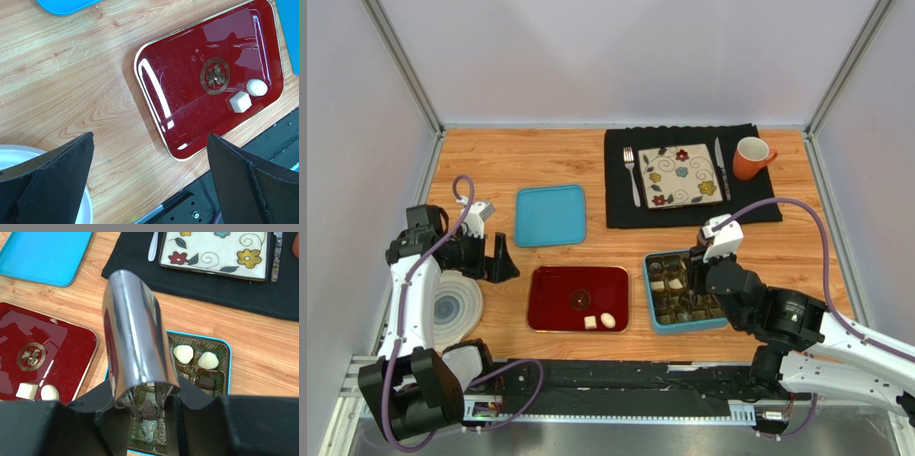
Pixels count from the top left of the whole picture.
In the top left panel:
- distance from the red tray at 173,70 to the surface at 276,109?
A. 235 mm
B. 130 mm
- A.
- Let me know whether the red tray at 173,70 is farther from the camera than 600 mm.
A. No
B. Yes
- A.
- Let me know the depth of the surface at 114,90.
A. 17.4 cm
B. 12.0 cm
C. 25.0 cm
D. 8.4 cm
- C.
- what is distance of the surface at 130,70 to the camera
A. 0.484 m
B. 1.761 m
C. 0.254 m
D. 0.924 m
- C.
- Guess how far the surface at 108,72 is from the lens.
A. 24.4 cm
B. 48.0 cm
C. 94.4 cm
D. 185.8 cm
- A.
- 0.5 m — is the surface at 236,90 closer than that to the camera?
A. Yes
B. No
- A.
